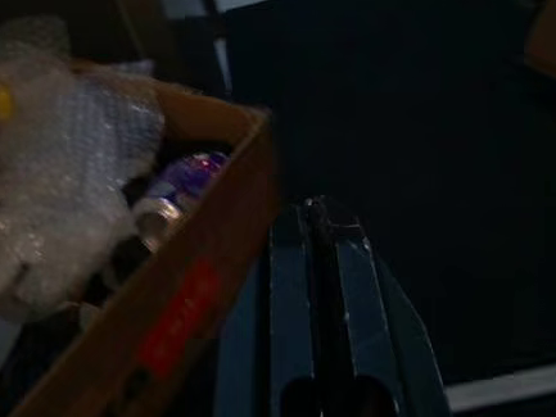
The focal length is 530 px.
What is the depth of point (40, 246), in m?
0.42
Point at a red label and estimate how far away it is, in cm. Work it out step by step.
Position in the image: (162, 347)
Edge pixels: (149, 368), (214, 269)
Apparent size = √((214 − 149)² + (368 − 269)²) = 118 px
Physical size ≈ 9.0 cm
Distance from the camera = focal length × physical size / apparent size = 530 × 9.0 / 118 = 40.4 cm
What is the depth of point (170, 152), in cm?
53.1
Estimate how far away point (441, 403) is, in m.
0.07
